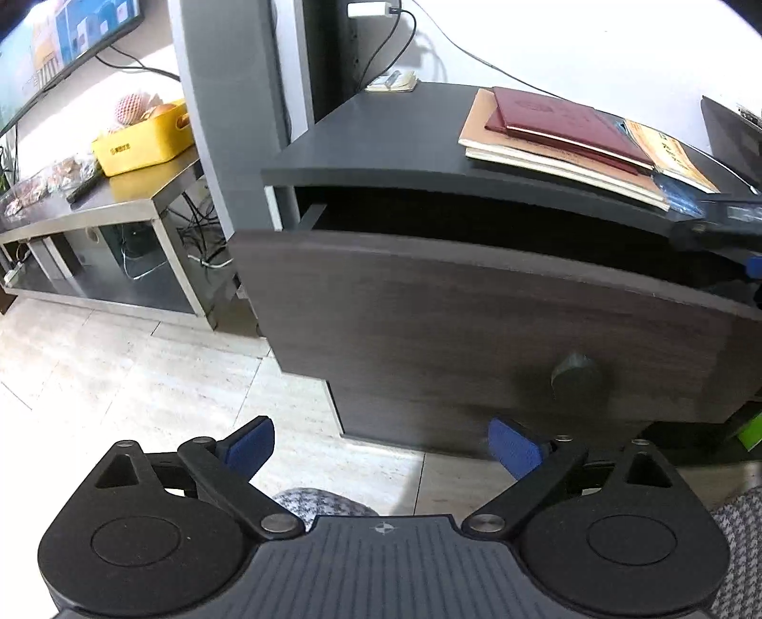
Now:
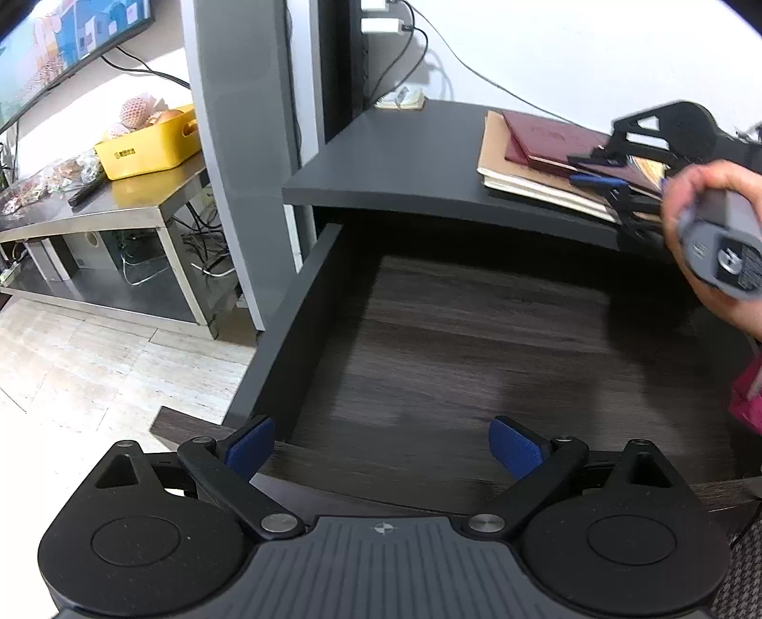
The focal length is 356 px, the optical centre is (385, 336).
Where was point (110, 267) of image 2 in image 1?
[111, 262]
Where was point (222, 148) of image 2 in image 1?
[214, 139]
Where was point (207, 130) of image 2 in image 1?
[198, 121]
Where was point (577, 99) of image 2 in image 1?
[572, 77]
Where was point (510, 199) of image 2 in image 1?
[492, 169]
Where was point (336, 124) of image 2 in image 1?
[326, 111]
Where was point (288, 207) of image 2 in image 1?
[269, 189]
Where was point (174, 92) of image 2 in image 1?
[167, 86]
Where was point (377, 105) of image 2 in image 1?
[367, 88]
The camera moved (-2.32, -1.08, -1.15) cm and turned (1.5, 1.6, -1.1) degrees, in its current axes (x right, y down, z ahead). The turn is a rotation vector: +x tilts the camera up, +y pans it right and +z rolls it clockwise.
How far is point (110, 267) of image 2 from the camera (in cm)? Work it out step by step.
In image 1: (111, 262)
Lens distortion: too large to triangulate
Estimated depth ≈ 89.4 cm
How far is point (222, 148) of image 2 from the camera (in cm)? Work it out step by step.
In image 1: (214, 139)
Lens distortion: too large to triangulate
Estimated depth ≈ 53.4 cm
